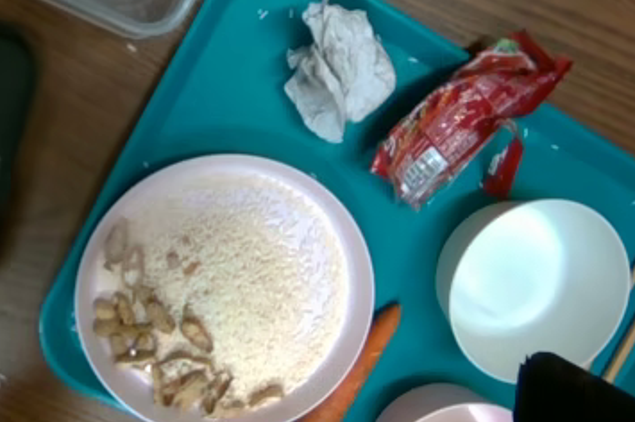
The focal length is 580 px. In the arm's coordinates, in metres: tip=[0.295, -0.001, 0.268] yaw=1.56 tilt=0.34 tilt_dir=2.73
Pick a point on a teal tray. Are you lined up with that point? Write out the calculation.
Teal tray: at (217, 111)
Where the gripper would land: (179, 165)
Error right in the image ≈ 0.024 m
Error up in the image ≈ 0.031 m
Image right, in the arm's axes = (cos(yaw), sin(yaw)) = (cos(1.56), sin(1.56)) = (0.011, 1.000)
Image up, in the arm's axes = (-sin(yaw), cos(yaw)) = (-1.000, 0.011)
Move = error right × image right + error up × image up = 0.024 × (0.011, 1.000) + 0.031 × (-1.000, 0.011) = (-0.031, 0.024) m
New position = tip + move = (0.295, -0.001) + (-0.031, 0.024) = (0.264, 0.023) m
Distance to move = √((-0.031)² + 0.024²) = 0.039 m
Lined up (within 0.02 m)? 0.039 ≥ 0.02, so no
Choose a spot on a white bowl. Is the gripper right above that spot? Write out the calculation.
White bowl: at (122, 381)
Where the gripper would land: (179, 165)
Error right in the image ≈ -0.036 m
Error up in the image ≈ -0.138 m
Image right, in the arm's axes = (cos(yaw), sin(yaw)) = (cos(1.56), sin(1.56)) = (0.011, 1.000)
Image up, in the arm's axes = (-sin(yaw), cos(yaw)) = (-1.000, 0.011)
Move = error right × image right + error up × image up = -0.036 × (0.011, 1.000) + (-0.138) × (-1.000, 0.011) = (0.138, -0.038) m
New position = tip + move = (0.295, -0.001) + (0.138, -0.038) = (0.433, -0.039) m
Distance to move = √(0.138² + (-0.038)²) = 0.143 m
Lined up (within 0.02 m)? 0.143 ≥ 0.02, so no
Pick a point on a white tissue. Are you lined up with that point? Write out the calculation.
White tissue: at (340, 84)
Where the gripper would land: (179, 165)
Error right in the image ≈ 0.089 m
Error up in the image ≈ 0.048 m
Image right, in the arm's axes = (cos(yaw), sin(yaw)) = (cos(1.56), sin(1.56)) = (0.011, 1.000)
Image up, in the arm's axes = (-sin(yaw), cos(yaw)) = (-1.000, 0.011)
Move = error right × image right + error up × image up = 0.089 × (0.011, 1.000) + 0.048 × (-1.000, 0.011) = (-0.047, 0.090) m
New position = tip + move = (0.295, -0.001) + (-0.047, 0.090) = (0.248, 0.089) m
Distance to move = √((-0.047)² + 0.090²) = 0.102 m
Lined up (within 0.02 m)? 0.102 ≥ 0.02, so no
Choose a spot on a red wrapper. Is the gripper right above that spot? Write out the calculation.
Red wrapper: at (499, 86)
Where the gripper would land: (179, 165)
Error right in the image ≈ 0.193 m
Error up in the image ≈ 0.049 m
Image right, in the arm's axes = (cos(yaw), sin(yaw)) = (cos(1.56), sin(1.56)) = (0.011, 1.000)
Image up, in the arm's axes = (-sin(yaw), cos(yaw)) = (-1.000, 0.011)
Move = error right × image right + error up × image up = 0.193 × (0.011, 1.000) + 0.049 × (-1.000, 0.011) = (-0.047, 0.194) m
New position = tip + move = (0.295, -0.001) + (-0.047, 0.194) = (0.248, 0.193) m
Distance to move = √((-0.047)² + 0.194²) = 0.200 m
Lined up (within 0.02 m)? 0.200 ≥ 0.02, so no
